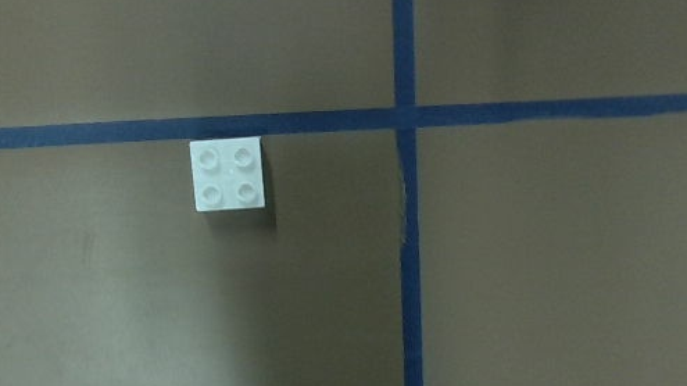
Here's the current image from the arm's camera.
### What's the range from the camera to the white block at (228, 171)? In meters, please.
0.294 meters

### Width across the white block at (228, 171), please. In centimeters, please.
3.1 centimeters

